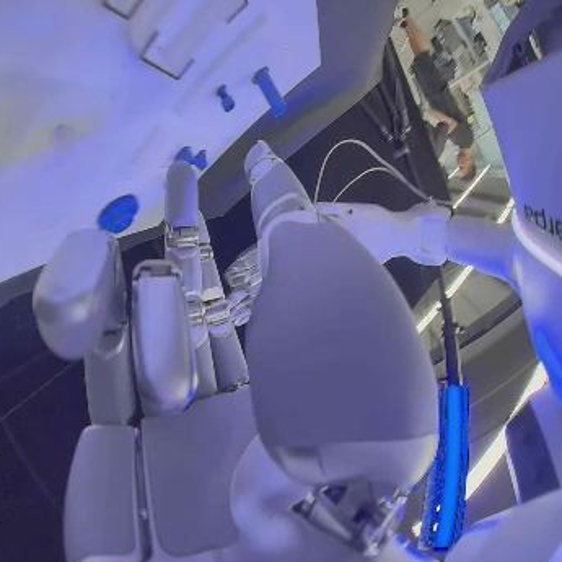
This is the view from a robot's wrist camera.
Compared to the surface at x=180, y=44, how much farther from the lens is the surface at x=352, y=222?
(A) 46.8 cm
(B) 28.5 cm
(B) 28.5 cm
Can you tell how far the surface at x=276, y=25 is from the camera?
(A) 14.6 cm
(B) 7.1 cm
(A) 14.6 cm
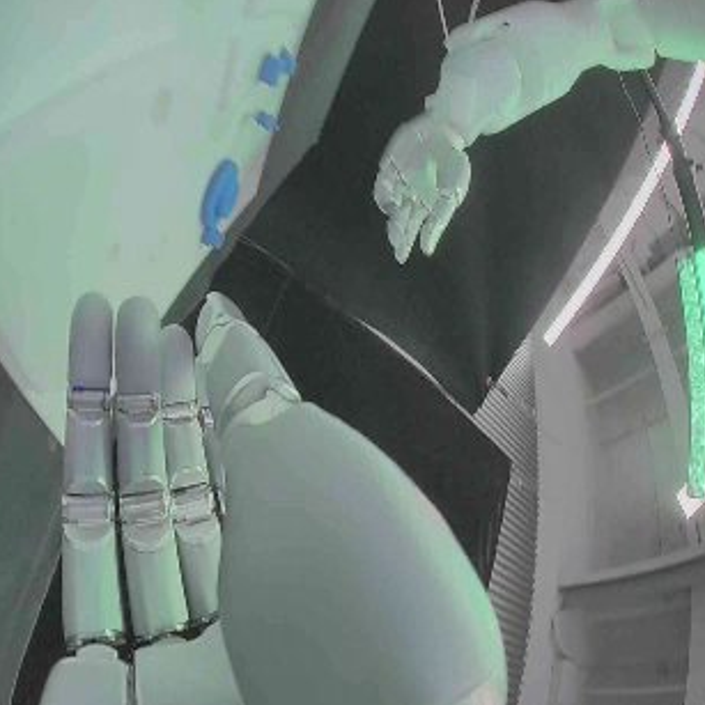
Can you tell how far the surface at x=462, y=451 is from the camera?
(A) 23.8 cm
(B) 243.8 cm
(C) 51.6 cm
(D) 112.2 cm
(D) 112.2 cm
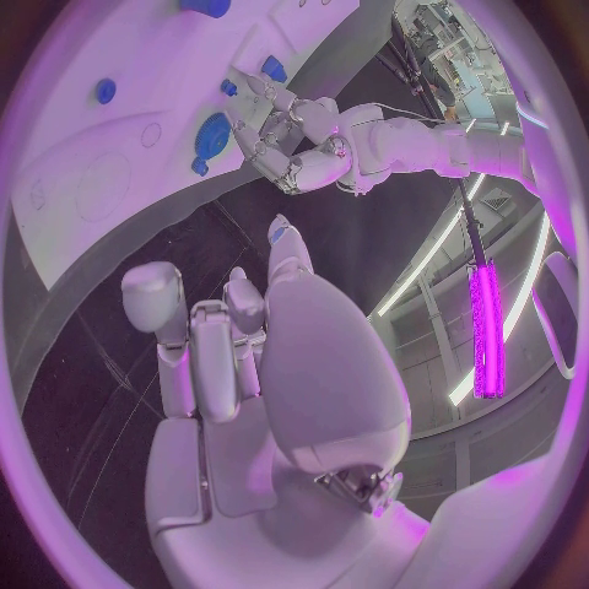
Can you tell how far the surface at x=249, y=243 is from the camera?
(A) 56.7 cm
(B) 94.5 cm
(B) 94.5 cm
